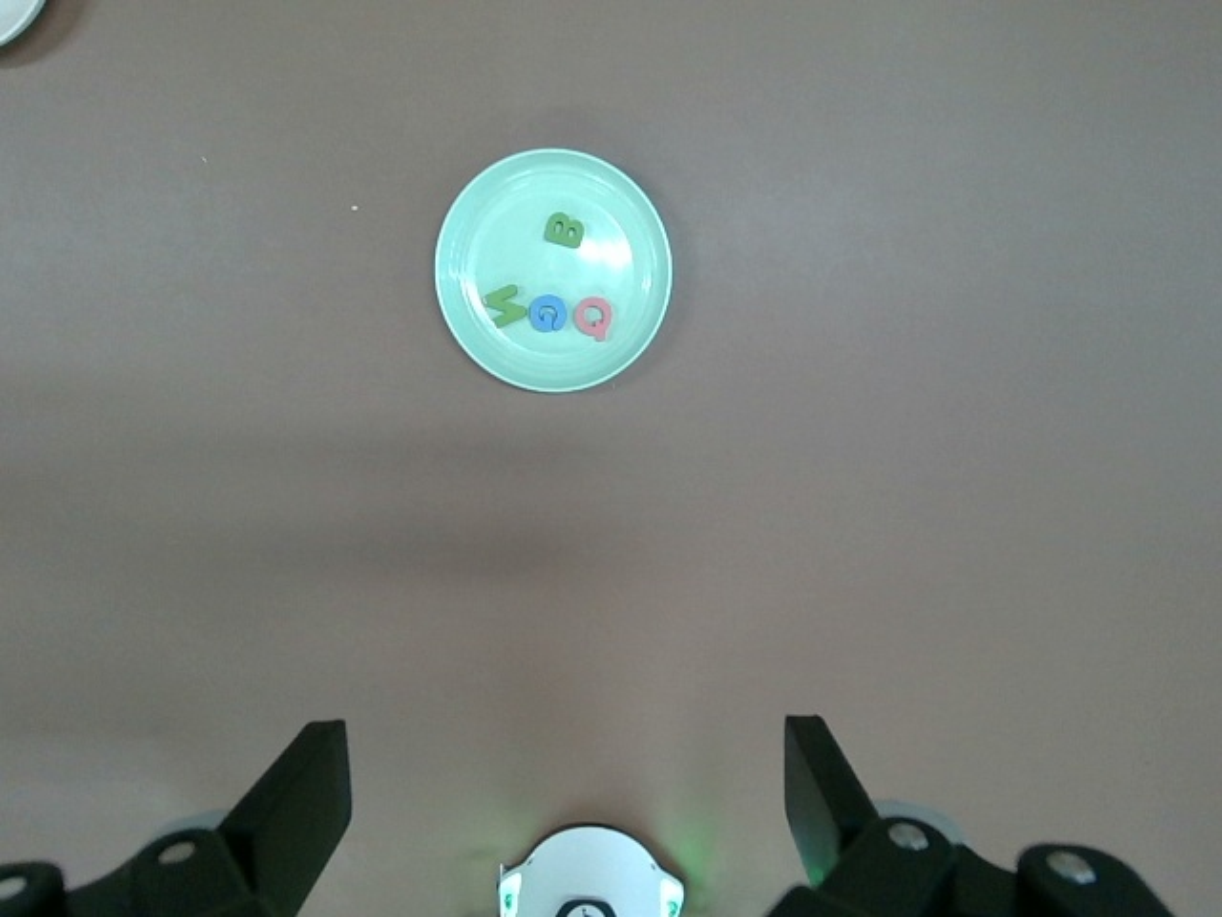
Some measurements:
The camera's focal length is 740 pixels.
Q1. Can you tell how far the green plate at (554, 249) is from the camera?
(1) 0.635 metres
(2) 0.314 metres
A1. (1) 0.635 metres

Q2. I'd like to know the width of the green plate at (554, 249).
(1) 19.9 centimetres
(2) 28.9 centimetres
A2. (1) 19.9 centimetres

